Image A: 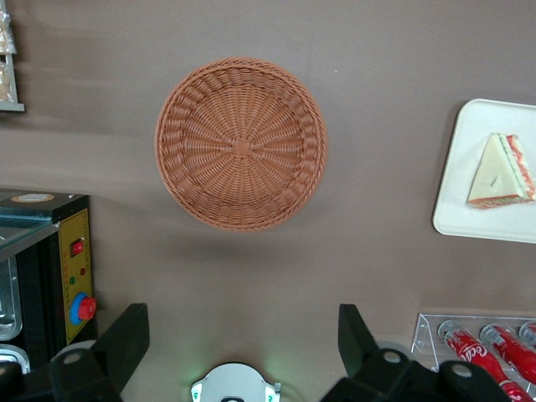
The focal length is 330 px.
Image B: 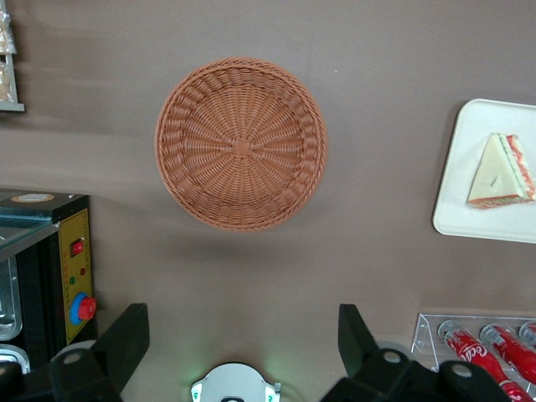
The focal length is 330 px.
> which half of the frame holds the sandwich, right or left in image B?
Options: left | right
right
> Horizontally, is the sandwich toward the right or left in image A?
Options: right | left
right
